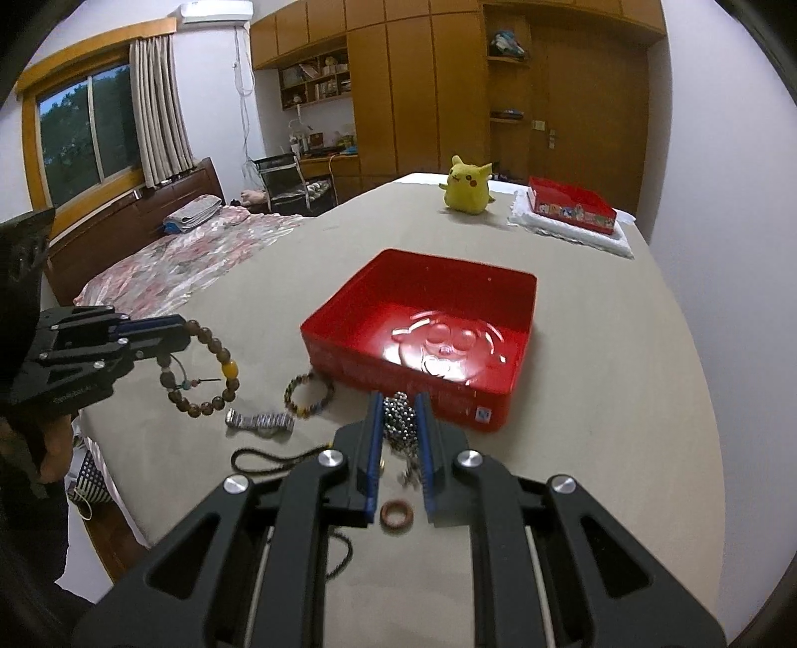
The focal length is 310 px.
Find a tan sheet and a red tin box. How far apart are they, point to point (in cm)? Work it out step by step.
Tan sheet: pixel (612, 405), depth ≈ 29.9 cm
Red tin box: pixel (441, 327), depth ≈ 43.4 cm
Difference across the image ≈ 22.3 cm
Depth difference = 43.4 - 29.9 = 13.5 cm
Total distance = √(difference across the image² + depth difference²) = √(22.3² + 13.5²) = 26.1 cm
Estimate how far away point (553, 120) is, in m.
1.89
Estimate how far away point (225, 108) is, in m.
2.06
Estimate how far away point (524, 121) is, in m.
1.79
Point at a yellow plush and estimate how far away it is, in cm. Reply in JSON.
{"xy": [466, 185], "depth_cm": 73.4}
